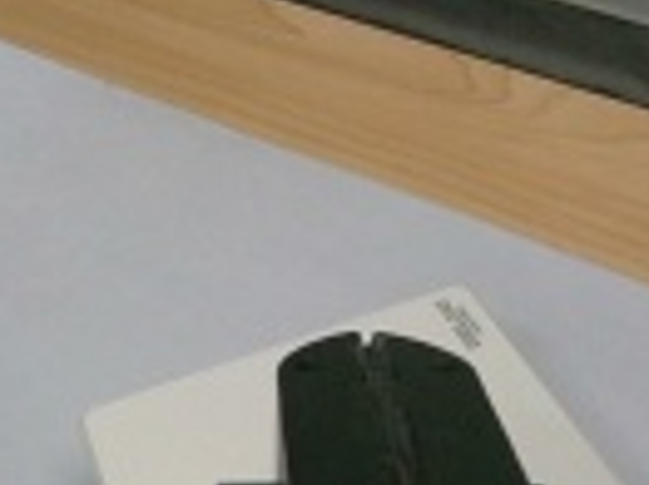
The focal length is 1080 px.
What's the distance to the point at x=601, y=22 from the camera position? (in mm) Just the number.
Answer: 1448
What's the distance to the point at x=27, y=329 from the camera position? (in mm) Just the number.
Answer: 260
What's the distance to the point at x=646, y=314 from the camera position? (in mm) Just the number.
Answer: 252
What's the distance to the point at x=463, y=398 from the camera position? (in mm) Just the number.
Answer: 107
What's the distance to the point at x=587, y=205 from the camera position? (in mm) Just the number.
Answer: 315
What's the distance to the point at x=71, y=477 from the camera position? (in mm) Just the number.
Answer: 225
